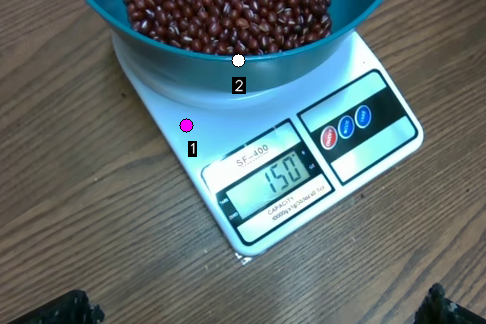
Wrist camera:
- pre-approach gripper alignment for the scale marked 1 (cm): left by 4.7, then up by 1.3
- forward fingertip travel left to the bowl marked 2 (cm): 7.7
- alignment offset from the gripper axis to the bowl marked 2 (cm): left by 0.9, then up by 5.9
